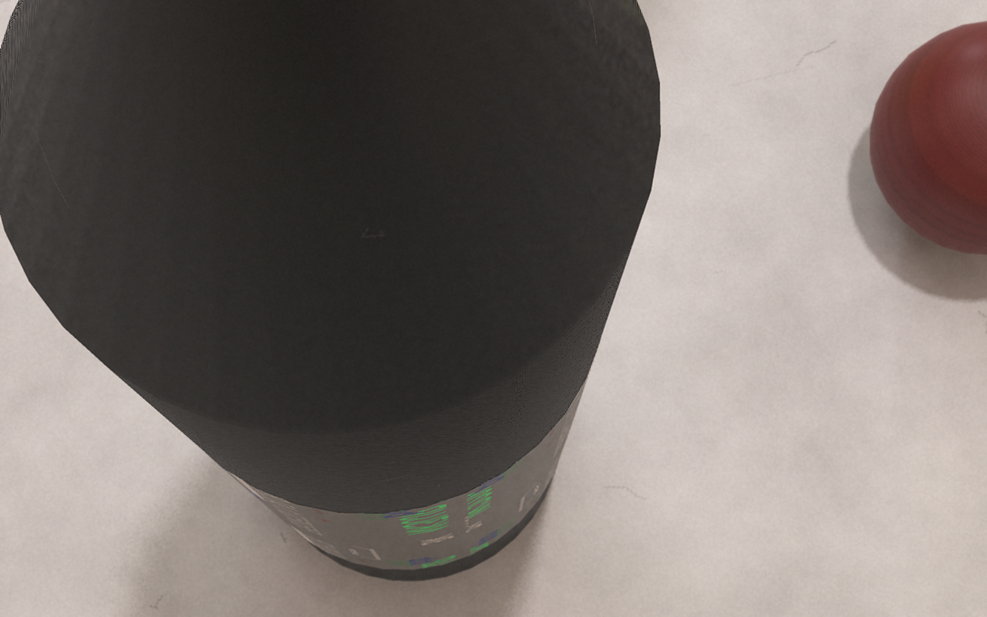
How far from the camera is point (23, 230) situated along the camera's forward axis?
0.551ft

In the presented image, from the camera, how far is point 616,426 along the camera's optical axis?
1.324ft

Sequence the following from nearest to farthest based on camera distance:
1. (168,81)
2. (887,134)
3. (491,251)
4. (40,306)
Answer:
(168,81) → (491,251) → (887,134) → (40,306)

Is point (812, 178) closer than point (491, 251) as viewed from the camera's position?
No

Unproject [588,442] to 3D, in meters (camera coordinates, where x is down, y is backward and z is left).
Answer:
(0.039, -0.402, -0.028)

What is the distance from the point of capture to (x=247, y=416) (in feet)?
0.543

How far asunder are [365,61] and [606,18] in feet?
0.151

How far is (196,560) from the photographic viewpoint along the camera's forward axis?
1.286ft

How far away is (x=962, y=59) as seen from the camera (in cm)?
37.0

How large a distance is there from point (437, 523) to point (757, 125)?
211 mm

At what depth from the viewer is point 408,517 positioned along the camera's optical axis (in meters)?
0.251

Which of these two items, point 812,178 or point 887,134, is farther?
point 812,178

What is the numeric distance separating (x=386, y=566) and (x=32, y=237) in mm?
196

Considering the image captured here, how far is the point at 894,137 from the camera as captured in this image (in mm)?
381

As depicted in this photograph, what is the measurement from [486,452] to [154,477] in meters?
0.211

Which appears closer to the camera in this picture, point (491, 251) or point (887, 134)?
point (491, 251)

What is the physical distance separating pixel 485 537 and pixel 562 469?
71 millimetres

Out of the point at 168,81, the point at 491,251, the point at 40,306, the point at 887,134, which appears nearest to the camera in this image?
the point at 168,81

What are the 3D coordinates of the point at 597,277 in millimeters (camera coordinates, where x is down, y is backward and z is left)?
(-4, -170, -13)

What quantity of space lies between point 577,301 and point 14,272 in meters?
0.291

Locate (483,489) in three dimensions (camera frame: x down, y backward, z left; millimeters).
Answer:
(33, -250, 2)

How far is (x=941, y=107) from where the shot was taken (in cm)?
36.9

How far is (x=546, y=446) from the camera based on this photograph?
263 mm
